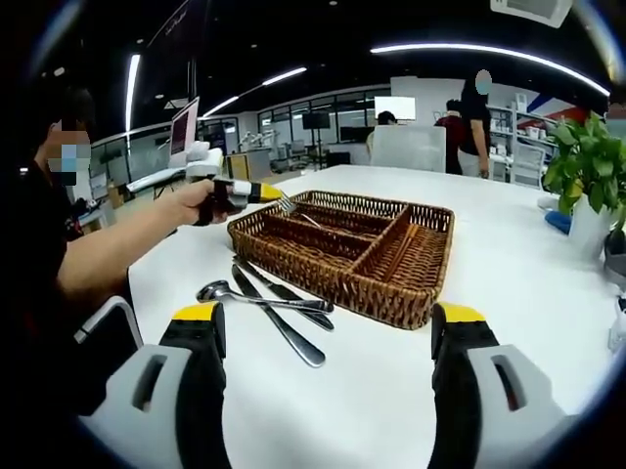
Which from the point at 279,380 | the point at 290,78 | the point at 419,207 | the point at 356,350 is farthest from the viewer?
the point at 290,78

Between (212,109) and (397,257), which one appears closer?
(397,257)

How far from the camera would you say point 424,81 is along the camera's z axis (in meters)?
3.570

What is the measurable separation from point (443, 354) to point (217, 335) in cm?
10.6

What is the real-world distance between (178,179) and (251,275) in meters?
0.537

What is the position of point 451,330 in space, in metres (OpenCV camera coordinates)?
(0.058, 0.051, 0.071)

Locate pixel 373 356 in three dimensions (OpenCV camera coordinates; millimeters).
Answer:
(47, 129, 160)

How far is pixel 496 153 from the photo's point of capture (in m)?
2.670

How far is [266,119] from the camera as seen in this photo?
568.4 cm

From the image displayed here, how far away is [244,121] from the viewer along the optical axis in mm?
5575

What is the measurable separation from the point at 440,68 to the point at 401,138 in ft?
13.963

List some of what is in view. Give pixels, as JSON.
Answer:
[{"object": "smooth white table", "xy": [548, 293]}, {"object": "slim metal fork", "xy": [290, 209]}]

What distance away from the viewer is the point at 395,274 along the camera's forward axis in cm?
26.8

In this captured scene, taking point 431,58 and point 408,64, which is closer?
point 431,58

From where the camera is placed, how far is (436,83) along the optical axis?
3.435 metres

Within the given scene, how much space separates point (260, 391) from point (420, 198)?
1.969 feet

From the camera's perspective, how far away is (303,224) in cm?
34.7

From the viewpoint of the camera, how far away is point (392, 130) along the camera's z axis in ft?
3.744
